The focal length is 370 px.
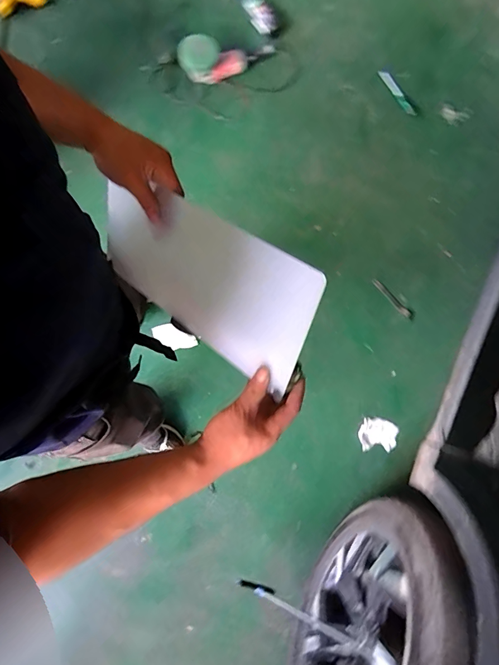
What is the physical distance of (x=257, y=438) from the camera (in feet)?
1.470

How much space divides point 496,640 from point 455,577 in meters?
0.159

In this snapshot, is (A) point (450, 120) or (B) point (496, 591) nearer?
(B) point (496, 591)

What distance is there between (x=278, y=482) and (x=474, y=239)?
137.6 centimetres

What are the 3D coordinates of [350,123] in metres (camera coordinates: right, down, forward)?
(0.471, -0.980, 1.746)

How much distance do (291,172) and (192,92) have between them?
0.561 m

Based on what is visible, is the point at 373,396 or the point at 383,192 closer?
the point at 373,396

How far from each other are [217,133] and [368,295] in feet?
3.278

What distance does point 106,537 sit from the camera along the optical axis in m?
0.384

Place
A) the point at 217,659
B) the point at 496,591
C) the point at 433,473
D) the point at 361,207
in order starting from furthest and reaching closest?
the point at 361,207 → the point at 217,659 → the point at 433,473 → the point at 496,591

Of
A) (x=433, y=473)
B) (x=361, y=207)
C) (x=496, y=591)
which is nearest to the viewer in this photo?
(x=496, y=591)

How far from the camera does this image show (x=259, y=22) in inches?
68.93

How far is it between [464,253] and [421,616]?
141.5 cm

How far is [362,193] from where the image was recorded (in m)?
1.709

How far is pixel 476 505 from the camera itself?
0.815 m

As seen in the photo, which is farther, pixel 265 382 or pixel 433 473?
pixel 433 473

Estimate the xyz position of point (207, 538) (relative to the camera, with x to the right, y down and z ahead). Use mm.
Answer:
(-150, 743, 1348)

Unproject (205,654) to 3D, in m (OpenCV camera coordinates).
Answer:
(-0.155, 1.123, 1.301)

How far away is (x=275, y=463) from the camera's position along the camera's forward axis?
1.480 metres

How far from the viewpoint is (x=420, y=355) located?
5.097 ft

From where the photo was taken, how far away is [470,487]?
33.71 inches

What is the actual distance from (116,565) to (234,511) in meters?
0.440

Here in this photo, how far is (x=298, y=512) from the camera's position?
4.765 ft
